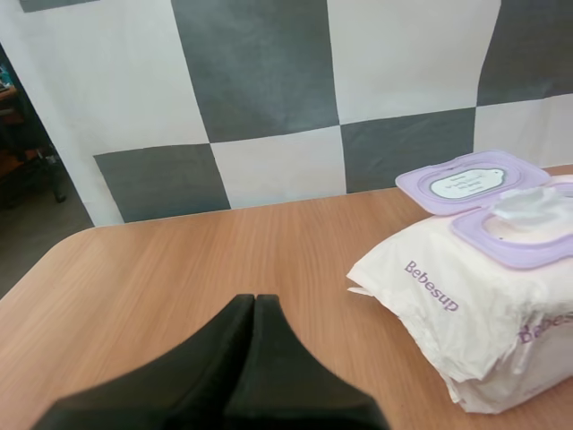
Checking the pack at (466, 309) against the point at (402, 135), the farther from the camera turns out to be the point at (402, 135).
In the real scene, the point at (520, 384) and the point at (402, 135) are separated by 28.3 cm, point to point.
The depth of the point at (276, 153) is 41.6 cm.
In this image, the depth of the point at (72, 339) is roughly 30.8 cm.
The photo places the point at (354, 30) at a depth of 34.4 cm.
From the camera's viewpoint, the closer of the point at (520, 384) and the point at (419, 91) is the point at (520, 384).
distance from the point at (419, 91) to the pack at (466, 309) is roughly 26.3 cm
In this image, the depth of the point at (144, 37) is roughly 35.5 cm.
